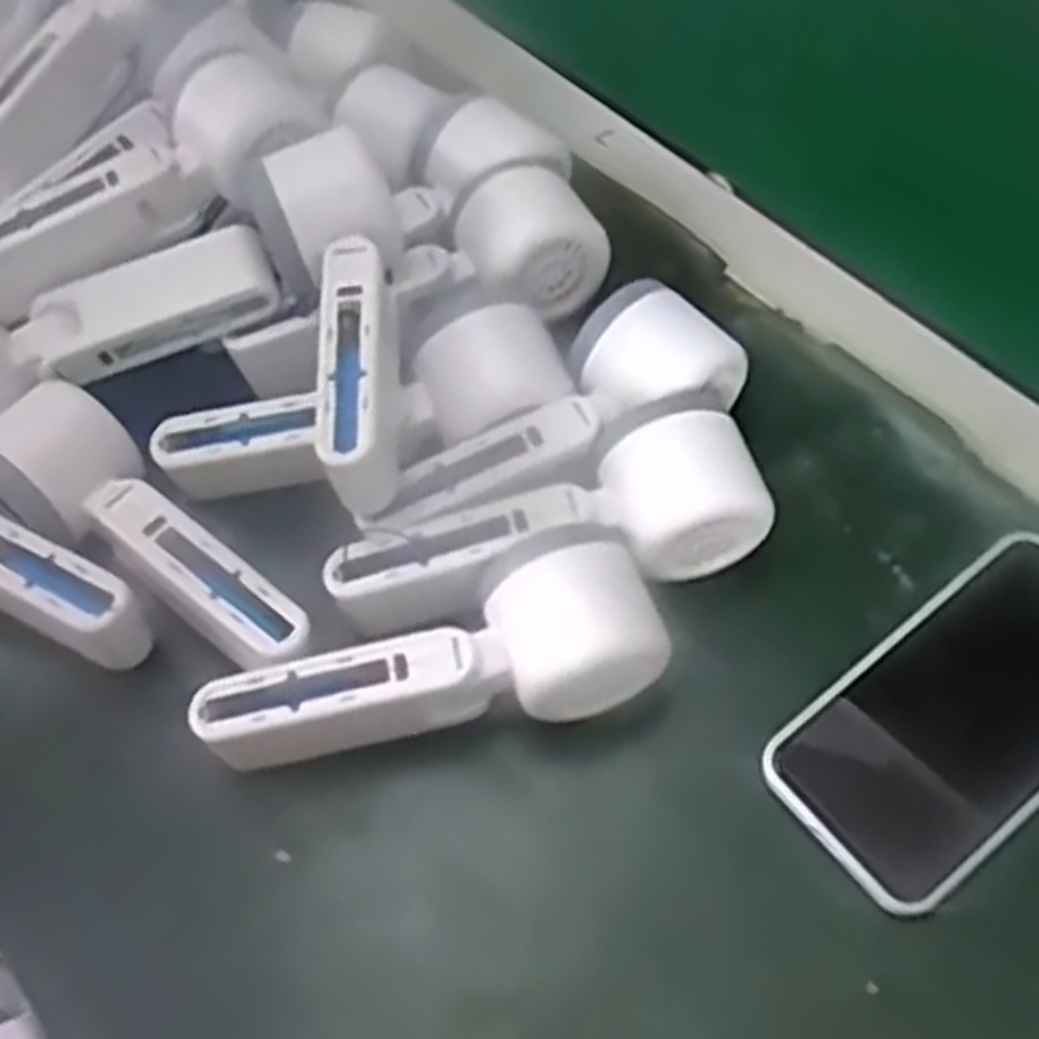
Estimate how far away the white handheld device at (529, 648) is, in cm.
42.1
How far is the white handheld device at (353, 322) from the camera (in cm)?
46.1
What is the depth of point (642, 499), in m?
0.425
